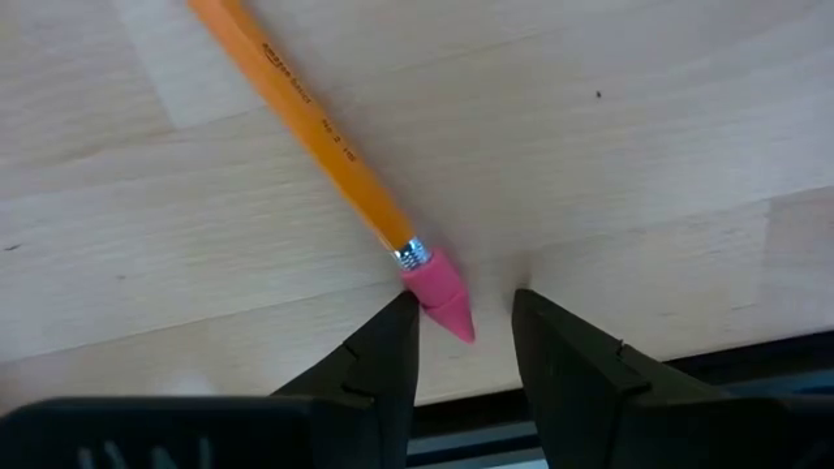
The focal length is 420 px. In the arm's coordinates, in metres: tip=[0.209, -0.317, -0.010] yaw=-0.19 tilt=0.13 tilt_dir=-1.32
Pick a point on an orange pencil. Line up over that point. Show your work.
Orange pencil: pixel (433, 280)
Spot straight below the gripper: (459, 311)
Gap right in the image ≈ -0.008 m
Gap up in the image ≈ 0.014 m
Image right, in the arm's axes = (cos(yaw), sin(yaw)) = (cos(-0.19), sin(-0.19)) = (0.982, -0.189)
Image up, in the arm's axes = (-sin(yaw), cos(yaw)) = (0.189, 0.982)
Move = gap right × image right + gap up × image up = -0.008 × (0.982, -0.189) + 0.014 × (0.189, 0.982) = (-0.005, 0.015) m
Goal = tip + move = (0.209, -0.317) + (-0.005, 0.015) = (0.204, -0.302) m
Length of the move = √((-0.005)² + 0.015²) = 0.016 m
Already lined up (within 0.02 m)? 0.016 < 0.02, so yes
